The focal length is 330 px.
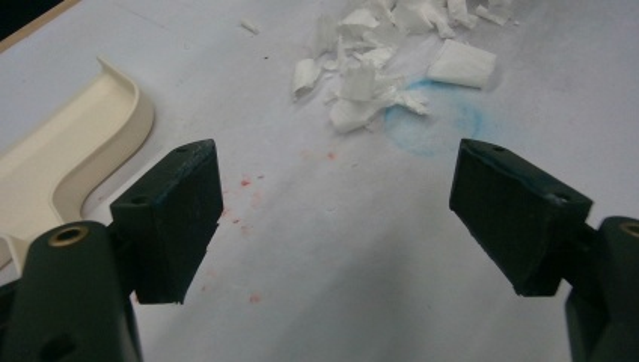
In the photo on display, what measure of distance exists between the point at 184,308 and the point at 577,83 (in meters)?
0.204

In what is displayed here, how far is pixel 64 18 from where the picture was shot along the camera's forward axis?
0.329 metres

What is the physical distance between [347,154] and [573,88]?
10.9cm

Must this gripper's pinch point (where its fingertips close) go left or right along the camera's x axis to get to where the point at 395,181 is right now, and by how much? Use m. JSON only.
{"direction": "right", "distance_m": 0.029}

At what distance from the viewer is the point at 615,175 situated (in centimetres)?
12.7

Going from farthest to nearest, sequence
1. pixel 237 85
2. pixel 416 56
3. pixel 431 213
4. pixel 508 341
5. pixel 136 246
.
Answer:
pixel 237 85, pixel 416 56, pixel 431 213, pixel 508 341, pixel 136 246

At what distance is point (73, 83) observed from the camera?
0.257 m

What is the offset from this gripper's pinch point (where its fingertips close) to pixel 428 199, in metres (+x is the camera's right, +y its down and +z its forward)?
(0.042, 0.012, 0.031)

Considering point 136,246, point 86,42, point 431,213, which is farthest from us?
point 86,42

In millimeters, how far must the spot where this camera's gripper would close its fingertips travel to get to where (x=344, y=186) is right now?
45

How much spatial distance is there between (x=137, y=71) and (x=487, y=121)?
0.788 feet

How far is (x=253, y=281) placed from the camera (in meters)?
0.137

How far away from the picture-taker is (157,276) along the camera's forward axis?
7.5cm

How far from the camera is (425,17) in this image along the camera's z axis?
201 millimetres

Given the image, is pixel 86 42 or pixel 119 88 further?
pixel 86 42

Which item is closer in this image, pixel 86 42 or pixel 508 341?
pixel 508 341

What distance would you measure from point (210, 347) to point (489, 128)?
0.152m

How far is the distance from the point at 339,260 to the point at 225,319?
52mm

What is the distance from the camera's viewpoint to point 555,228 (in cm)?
7.1

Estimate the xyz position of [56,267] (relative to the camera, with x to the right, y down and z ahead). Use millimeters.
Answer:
(-49, 16, 60)

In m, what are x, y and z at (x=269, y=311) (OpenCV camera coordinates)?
(-0.020, 0.052, 0.129)

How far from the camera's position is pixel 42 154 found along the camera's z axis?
0.214 m

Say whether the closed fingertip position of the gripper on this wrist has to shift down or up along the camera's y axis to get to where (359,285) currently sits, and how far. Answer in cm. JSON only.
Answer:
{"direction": "down", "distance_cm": 4.5}

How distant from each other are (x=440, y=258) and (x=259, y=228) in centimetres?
7.8

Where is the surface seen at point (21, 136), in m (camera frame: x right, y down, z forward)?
(-0.213, -0.032, 0.232)

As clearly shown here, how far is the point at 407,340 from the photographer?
0.372 ft

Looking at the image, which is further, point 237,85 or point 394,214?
point 237,85
